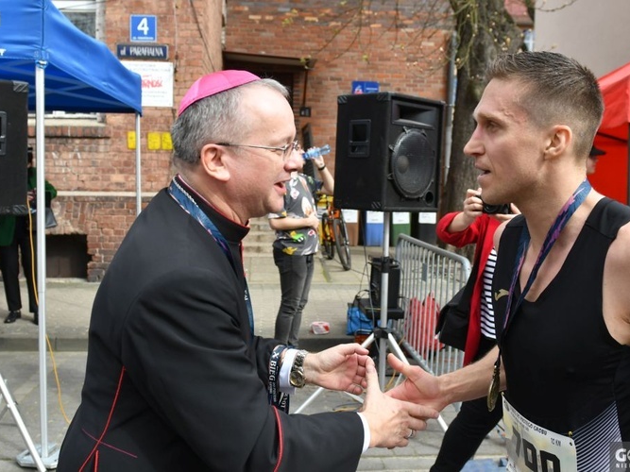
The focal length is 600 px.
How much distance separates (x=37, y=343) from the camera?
254 inches

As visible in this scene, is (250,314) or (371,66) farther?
(371,66)

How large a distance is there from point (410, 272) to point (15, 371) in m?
3.87

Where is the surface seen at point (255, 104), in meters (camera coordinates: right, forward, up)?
(-0.16, 1.62, 0.36)

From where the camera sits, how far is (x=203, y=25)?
9.37m

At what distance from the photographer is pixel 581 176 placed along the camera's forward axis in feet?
5.63

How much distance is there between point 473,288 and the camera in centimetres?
357

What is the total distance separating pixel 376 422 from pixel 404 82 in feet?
40.3

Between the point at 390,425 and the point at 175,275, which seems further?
the point at 390,425

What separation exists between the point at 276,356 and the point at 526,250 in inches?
35.1

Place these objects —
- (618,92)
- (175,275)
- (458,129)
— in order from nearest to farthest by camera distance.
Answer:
(175,275) → (618,92) → (458,129)

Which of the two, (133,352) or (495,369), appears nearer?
(133,352)

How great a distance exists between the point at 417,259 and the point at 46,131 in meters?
6.30

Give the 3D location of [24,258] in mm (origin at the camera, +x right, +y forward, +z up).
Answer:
(-3416, 7027, -261)

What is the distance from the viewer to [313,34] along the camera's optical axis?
13.2 m

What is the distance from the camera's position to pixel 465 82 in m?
8.12

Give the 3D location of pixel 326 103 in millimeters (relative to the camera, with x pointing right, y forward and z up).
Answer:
(250, 13268, 2932)

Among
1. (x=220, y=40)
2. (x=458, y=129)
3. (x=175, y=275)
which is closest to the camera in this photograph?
(x=175, y=275)

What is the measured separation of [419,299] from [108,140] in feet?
19.3

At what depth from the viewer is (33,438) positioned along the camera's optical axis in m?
4.30

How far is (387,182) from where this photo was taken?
440cm

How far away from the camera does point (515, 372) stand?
1731mm

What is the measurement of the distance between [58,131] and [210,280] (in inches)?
337
